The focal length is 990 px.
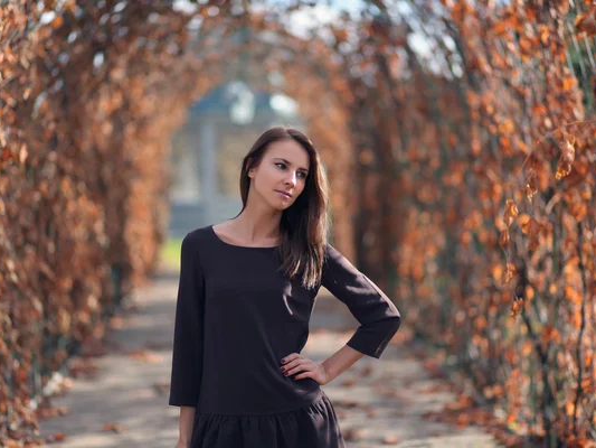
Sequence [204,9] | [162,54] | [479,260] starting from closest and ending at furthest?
[479,260], [204,9], [162,54]

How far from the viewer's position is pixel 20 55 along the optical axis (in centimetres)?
467

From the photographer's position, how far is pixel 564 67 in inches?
160

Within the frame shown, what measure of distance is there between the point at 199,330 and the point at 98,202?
6069mm

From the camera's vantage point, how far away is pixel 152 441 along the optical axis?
5112mm

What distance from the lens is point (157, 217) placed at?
14038 millimetres

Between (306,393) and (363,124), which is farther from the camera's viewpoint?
(363,124)

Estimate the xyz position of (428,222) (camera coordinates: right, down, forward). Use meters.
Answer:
(1.06, -0.01, 8.03)

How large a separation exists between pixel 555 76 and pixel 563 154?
996 mm

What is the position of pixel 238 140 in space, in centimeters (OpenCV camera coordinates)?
(-185, -260, 3085)

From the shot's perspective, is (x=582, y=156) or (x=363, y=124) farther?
(x=363, y=124)

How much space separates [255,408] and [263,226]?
0.52 metres

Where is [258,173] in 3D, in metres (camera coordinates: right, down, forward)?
(-0.11, -0.15, 2.84)

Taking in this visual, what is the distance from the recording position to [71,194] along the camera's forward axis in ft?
22.3

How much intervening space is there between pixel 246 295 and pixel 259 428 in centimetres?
36

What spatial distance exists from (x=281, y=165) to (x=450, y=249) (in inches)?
179

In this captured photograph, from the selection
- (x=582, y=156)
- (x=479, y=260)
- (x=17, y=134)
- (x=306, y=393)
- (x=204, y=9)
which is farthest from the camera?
(x=204, y=9)

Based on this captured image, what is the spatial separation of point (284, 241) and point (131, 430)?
9.64 feet

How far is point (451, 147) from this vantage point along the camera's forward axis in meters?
6.62

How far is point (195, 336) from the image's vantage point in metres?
2.79

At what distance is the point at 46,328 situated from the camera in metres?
6.69

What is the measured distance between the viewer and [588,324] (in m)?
4.49

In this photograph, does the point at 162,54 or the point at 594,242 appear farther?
the point at 162,54
